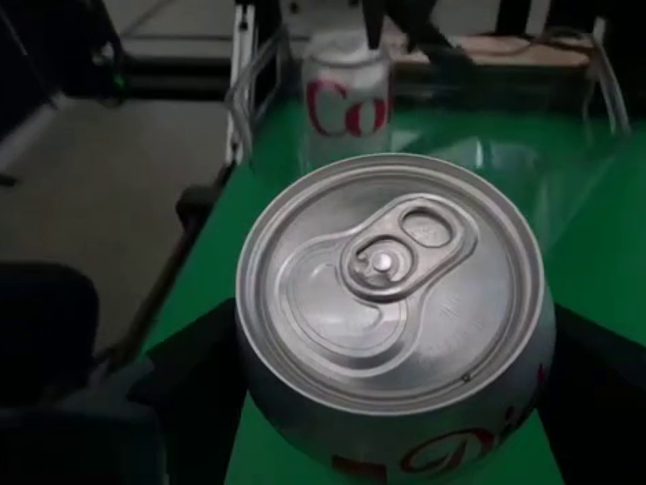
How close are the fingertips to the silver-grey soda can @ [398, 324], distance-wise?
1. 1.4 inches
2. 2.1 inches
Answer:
1. 1.4 inches
